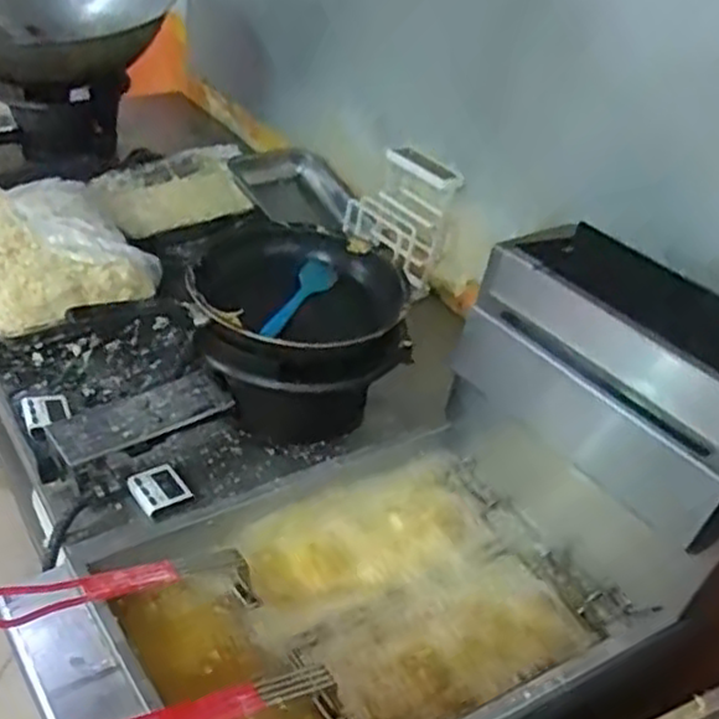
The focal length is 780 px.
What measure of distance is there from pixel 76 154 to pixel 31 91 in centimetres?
14.4

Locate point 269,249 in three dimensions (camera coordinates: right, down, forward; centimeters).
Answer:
(-13.6, -15.2, 119.0)

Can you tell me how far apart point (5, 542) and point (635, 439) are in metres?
1.507

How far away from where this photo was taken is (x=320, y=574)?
0.895 metres

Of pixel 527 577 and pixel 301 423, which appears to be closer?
pixel 527 577

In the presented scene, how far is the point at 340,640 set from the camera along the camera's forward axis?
84.0 cm

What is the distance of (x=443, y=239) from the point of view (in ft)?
4.704

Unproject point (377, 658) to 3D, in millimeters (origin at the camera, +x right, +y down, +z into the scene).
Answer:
(23, 329, 830)

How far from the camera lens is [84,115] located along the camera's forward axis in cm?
170.3

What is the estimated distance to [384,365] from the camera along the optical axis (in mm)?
1047

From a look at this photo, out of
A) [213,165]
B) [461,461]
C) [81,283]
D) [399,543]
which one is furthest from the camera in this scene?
[213,165]

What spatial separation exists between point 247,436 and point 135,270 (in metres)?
0.374

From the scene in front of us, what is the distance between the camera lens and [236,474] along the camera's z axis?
41.51 inches

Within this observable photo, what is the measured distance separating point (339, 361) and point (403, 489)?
18.4cm

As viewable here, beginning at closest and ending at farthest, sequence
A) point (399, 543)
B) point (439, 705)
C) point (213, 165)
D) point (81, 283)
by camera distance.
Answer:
point (439, 705), point (399, 543), point (81, 283), point (213, 165)

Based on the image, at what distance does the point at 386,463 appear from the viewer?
1.050m

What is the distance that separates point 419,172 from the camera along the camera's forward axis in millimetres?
1456

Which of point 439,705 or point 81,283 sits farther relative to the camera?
point 81,283

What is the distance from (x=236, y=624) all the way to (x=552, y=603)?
37.9 centimetres

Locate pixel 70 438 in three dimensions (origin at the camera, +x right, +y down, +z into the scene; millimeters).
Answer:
(-368, 97, 956)

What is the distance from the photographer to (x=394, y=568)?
923 millimetres

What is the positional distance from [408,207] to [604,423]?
57.2 centimetres

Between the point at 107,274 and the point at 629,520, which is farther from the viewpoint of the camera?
the point at 107,274
